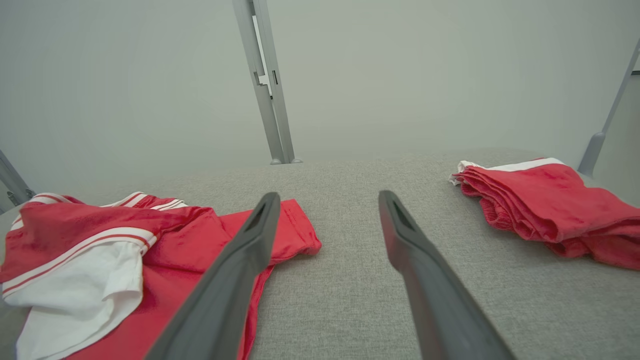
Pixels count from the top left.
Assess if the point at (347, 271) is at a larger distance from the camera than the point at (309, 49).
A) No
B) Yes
A)
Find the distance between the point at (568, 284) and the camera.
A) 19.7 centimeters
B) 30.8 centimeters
A)
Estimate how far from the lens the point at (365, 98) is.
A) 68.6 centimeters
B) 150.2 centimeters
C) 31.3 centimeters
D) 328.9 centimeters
A)
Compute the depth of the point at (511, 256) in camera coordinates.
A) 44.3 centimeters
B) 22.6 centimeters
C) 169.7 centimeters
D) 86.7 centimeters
B)
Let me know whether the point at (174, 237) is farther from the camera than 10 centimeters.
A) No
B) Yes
B)
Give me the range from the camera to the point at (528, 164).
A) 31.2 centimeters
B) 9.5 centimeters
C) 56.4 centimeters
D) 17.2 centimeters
A)
